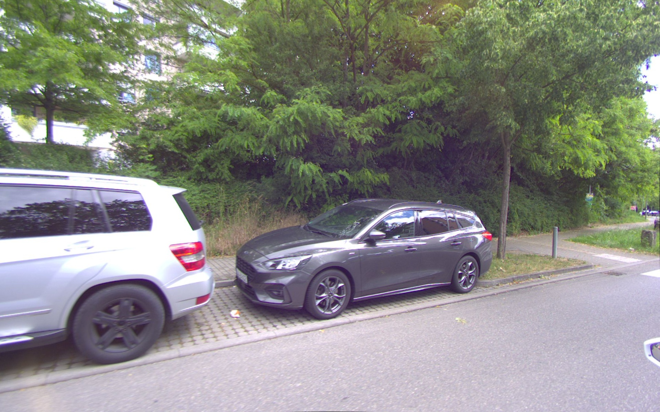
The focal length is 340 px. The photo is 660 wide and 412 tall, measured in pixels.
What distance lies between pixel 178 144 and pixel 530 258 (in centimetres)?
930

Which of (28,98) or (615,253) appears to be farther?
(615,253)

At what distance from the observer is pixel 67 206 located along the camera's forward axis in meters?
2.92

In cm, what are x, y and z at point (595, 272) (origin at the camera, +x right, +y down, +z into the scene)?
(594, 140, 766)

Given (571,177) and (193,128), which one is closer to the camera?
(193,128)

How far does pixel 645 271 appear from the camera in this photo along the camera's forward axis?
7.93 metres

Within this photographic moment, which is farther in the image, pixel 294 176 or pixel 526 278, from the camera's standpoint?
pixel 294 176

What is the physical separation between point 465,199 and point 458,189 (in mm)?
732

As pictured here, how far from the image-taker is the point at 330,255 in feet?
14.0

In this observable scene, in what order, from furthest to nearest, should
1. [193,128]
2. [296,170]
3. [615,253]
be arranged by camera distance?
1. [615,253]
2. [193,128]
3. [296,170]

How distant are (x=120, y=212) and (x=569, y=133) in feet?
32.1

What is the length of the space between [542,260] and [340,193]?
17.5 ft

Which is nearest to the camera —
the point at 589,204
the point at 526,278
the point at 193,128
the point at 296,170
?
the point at 526,278

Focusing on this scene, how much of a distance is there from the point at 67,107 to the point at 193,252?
9.10 metres

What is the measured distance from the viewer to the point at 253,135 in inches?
375

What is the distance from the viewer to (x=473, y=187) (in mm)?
13380

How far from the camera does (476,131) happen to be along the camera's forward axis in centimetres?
818

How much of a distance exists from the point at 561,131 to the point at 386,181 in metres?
4.65

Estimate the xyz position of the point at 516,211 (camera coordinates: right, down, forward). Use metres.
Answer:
(7.49, 0.12, 13.81)

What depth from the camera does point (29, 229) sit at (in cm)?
275

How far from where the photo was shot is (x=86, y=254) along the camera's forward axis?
2896 mm

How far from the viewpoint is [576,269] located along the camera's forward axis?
25.3 ft

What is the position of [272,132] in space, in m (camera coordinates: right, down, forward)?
(-1.31, -1.61, 7.43)
